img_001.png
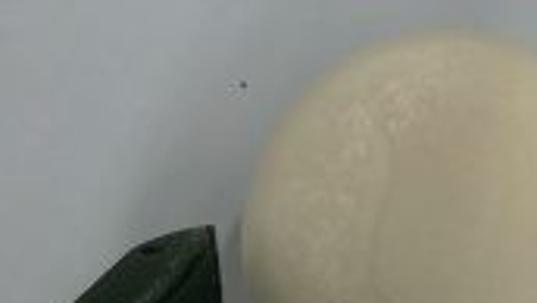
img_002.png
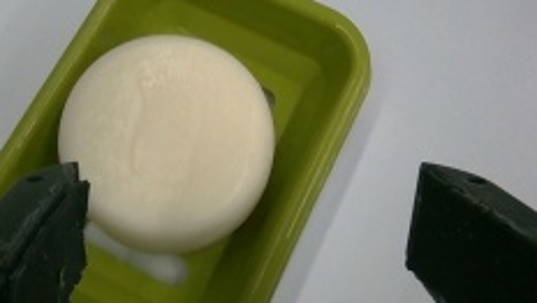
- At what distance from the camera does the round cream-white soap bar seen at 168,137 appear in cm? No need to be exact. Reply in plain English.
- The round cream-white soap bar seen at 168,137 is at a depth of 14 centimetres.
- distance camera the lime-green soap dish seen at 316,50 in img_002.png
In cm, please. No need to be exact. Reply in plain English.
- The estimated depth of the lime-green soap dish seen at 316,50 in img_002.png from the camera is 18 centimetres.
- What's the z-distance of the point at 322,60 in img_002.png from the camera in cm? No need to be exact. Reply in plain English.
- The estimated depth of the point at 322,60 in img_002.png from the camera is 18 centimetres.
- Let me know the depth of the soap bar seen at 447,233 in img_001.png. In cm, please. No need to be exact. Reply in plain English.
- Measured from the camera, the soap bar seen at 447,233 in img_001.png is 10 centimetres away.
